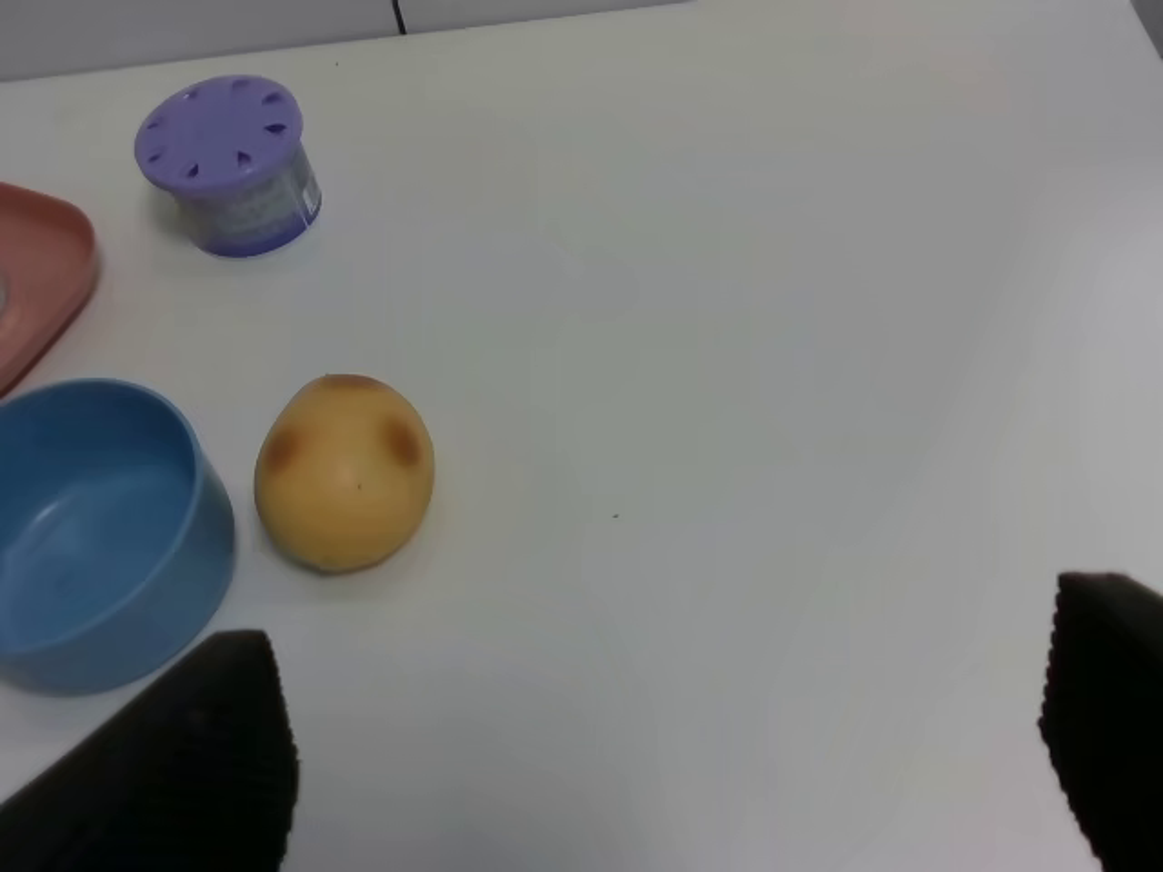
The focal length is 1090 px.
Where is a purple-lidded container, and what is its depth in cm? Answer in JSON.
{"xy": [228, 162], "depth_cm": 49.3}
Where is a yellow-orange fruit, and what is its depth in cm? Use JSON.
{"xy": [347, 471], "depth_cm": 38.4}
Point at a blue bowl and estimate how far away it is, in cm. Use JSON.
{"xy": [89, 535], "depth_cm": 44.6}
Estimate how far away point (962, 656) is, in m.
0.39
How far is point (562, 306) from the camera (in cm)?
50.3
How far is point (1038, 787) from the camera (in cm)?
35.7
